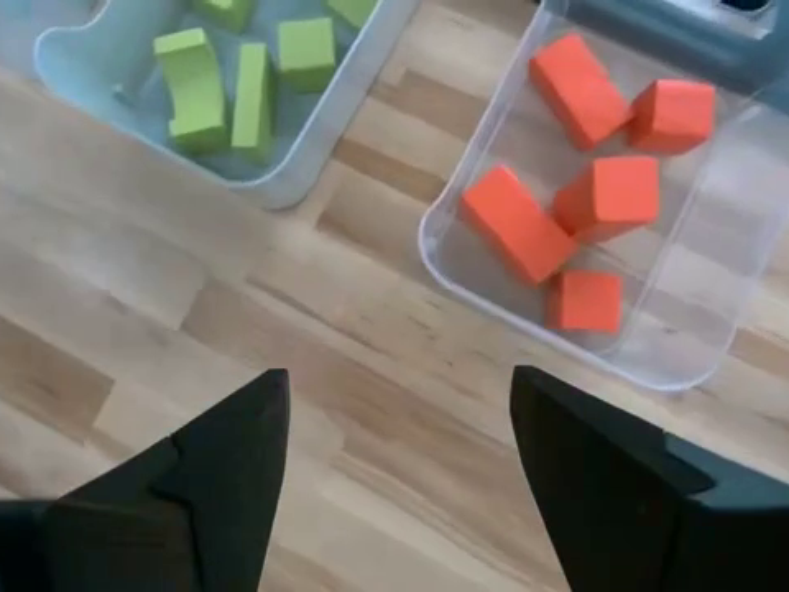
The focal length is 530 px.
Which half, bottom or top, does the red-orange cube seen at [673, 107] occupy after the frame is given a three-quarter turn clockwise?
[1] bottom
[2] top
[2]
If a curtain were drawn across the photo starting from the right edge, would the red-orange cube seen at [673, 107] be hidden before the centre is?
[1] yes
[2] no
[1]
